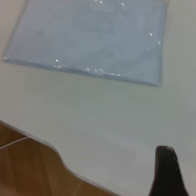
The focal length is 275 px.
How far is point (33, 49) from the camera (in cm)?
56.2
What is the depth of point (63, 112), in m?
0.497
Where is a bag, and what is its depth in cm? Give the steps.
Position in the image: (88, 33)
Edge pixels: (17, 23), (162, 40)
Span in the image = √((162 - 17)² + (40 - 23)²) = 146 px
Real span ≈ 31.4 cm
Distance = focal length · real span / span in the image = 275 · 31.4 / 146 = 59.1 cm
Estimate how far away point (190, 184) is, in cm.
45.3
